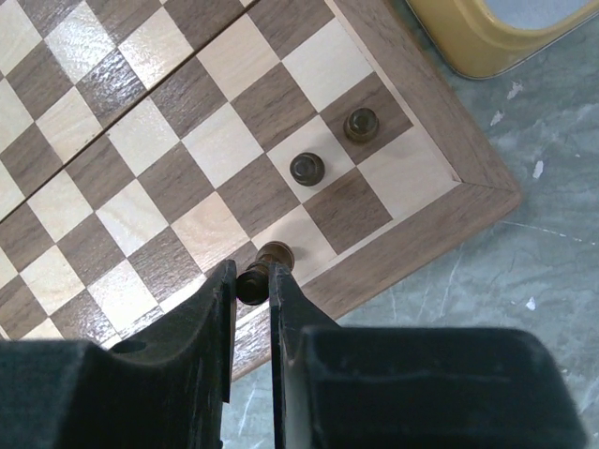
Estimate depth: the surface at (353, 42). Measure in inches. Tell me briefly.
The estimated depth of the surface at (353, 42) from the camera is 7.2 inches.
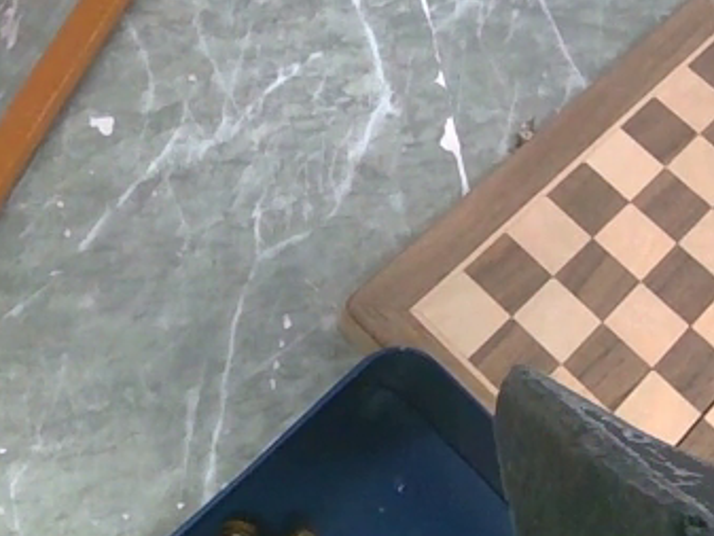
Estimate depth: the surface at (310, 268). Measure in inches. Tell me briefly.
The estimated depth of the surface at (310, 268) from the camera is 17.2 inches.
